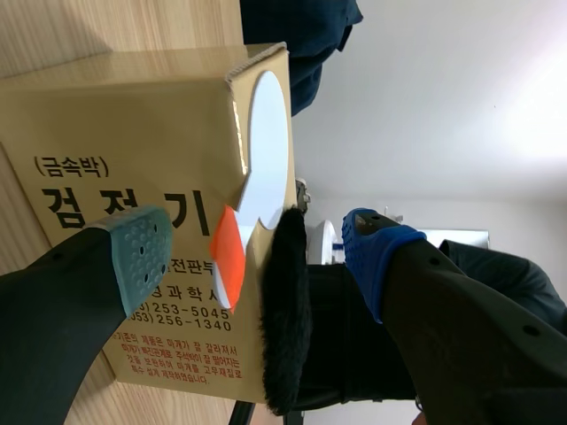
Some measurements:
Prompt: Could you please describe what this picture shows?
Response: It shows a close view from a gripper of a brown cardboard box with Korean text on a wood-patterned surface, with a white and orange object and a black fuzzy object in front of it.

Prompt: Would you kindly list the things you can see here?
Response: I can see a cardboard box, a white and orange object, a black fuzzy object, dark fabric, a wood-patterned surface and a pale wall.

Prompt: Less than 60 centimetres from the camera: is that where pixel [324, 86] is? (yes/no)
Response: No.

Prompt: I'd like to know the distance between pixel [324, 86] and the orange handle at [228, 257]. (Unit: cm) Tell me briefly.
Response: roughly 139 centimetres

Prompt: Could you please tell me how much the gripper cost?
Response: Sorry, I can't tell from the photo.

